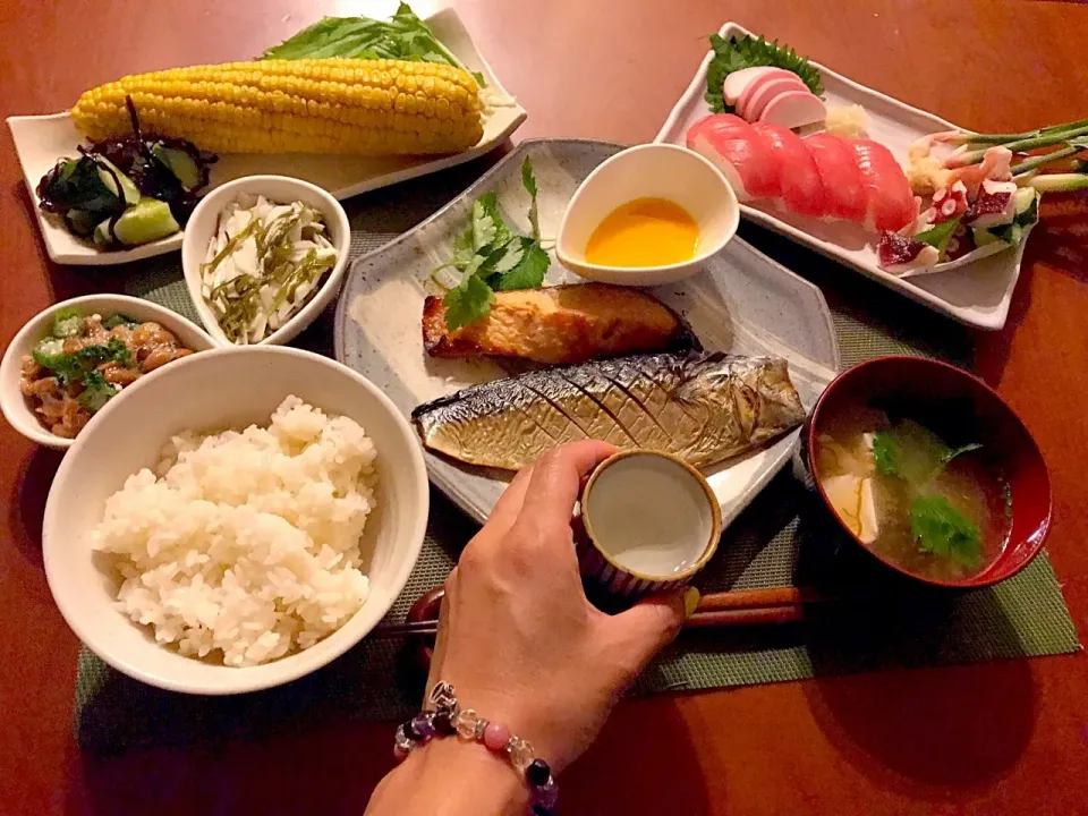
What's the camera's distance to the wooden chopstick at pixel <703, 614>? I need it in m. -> Approximately 0.392 m
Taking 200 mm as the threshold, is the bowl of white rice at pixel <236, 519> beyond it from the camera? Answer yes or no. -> Yes
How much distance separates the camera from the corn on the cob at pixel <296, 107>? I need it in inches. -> Approximately 18.5 in
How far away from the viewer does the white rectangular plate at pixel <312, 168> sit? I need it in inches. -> Approximately 19.3 in
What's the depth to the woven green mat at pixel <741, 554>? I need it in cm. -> Approximately 41.7 cm
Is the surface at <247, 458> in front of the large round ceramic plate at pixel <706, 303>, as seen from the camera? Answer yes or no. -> Yes
